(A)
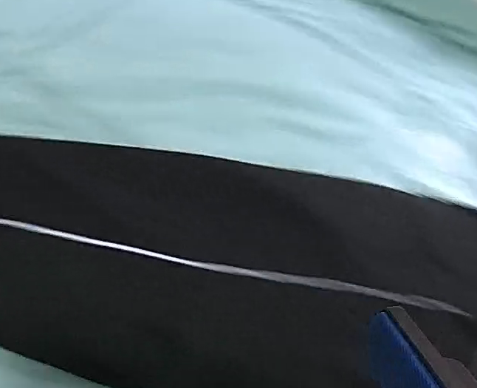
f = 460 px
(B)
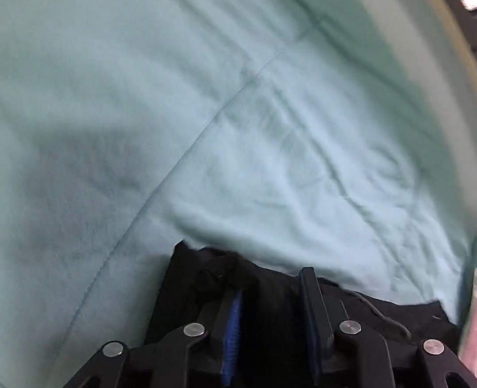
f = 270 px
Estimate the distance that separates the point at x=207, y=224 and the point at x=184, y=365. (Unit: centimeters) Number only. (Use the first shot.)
10.2
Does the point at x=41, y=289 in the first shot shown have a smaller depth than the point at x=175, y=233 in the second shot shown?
No.
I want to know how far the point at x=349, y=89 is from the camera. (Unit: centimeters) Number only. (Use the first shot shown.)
51.4
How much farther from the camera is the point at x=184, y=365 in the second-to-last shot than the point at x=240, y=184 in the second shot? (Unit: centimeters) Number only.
4.5
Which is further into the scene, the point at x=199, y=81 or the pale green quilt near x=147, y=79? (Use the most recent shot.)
point at x=199, y=81
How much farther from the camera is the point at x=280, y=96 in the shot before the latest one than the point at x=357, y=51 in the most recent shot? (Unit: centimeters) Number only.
10.3
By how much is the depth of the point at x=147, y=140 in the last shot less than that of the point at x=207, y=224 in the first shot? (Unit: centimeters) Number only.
14.8
